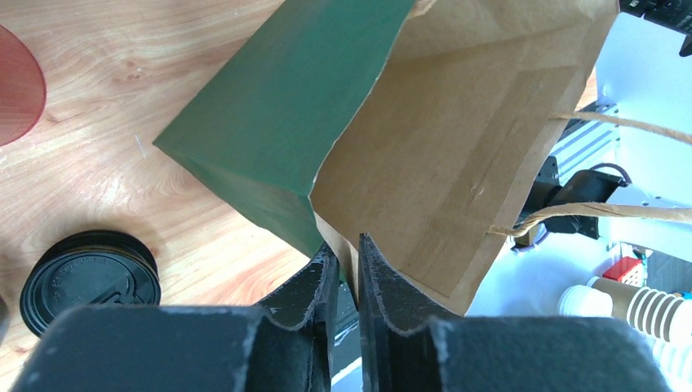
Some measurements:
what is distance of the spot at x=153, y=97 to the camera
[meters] The z-distance from the camera to the spot at x=153, y=97 is 0.325 meters.
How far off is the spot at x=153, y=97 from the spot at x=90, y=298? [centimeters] distance from the spot at x=90, y=298 to the spot at x=153, y=97 is roughly 18.3 centimeters
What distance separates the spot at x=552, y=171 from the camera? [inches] From the viewpoint of this photo, the spot at x=552, y=171 is 23.6 inches away.
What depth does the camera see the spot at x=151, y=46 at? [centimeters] The distance between the lens and the spot at x=151, y=46 is 31.6 centimeters.
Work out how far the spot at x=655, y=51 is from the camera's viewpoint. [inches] In camera coordinates, the spot at x=655, y=51 has a depth of 23.8 inches.
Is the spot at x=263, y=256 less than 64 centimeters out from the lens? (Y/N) Y
